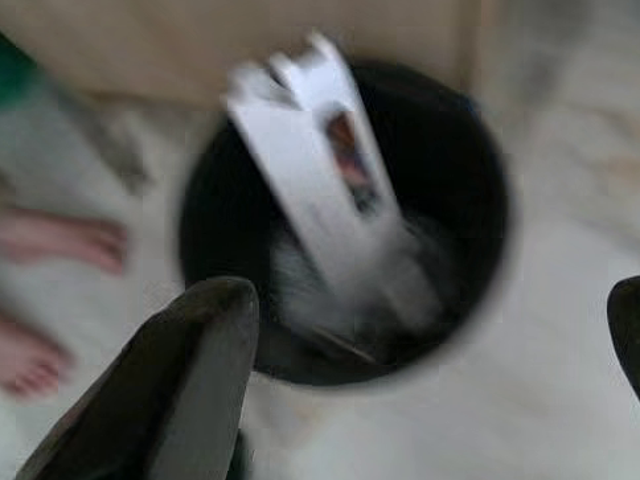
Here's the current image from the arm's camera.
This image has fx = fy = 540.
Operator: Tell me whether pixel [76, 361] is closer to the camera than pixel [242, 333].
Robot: No
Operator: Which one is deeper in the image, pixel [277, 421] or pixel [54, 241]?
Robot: Pixel [54, 241]
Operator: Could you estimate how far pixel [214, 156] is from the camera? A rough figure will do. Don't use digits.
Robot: Twenty-one inches
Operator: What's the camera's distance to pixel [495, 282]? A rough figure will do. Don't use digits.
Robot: Sixteen inches
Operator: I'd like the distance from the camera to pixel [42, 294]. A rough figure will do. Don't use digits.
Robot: Thirty-three inches
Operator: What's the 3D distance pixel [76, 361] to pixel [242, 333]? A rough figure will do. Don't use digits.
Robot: Thirty-two inches
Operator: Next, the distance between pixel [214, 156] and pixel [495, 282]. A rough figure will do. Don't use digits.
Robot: Twelve inches
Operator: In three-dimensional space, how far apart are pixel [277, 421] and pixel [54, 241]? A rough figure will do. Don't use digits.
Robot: Seventeen inches
